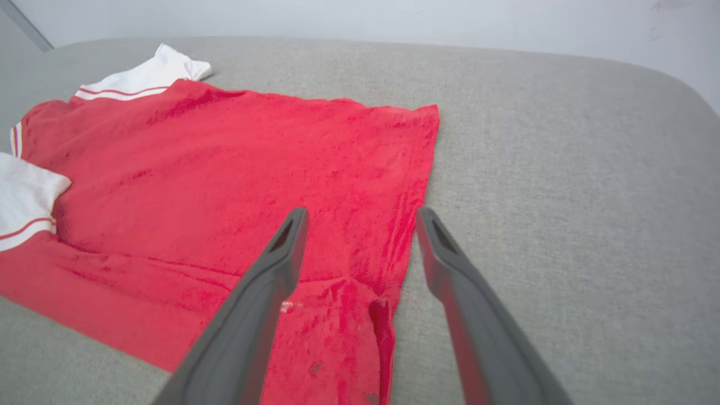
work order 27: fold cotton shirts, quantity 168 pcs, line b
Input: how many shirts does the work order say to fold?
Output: 168 pcs
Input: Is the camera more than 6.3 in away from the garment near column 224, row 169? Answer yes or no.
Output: yes
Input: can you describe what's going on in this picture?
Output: a red garment with white, striped-edge parts is spread out on a grey surface, mostly on the left side. two dark gripper fingers reach in from the bottom, and the right side of the surface is empty.
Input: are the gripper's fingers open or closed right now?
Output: they're open, with a clear gap between the two tips.
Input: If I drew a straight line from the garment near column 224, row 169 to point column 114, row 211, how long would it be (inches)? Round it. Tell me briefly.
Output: Roughly 4 in in a straight line.
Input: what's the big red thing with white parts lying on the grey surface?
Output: a piece of clothing, looks like a shirt
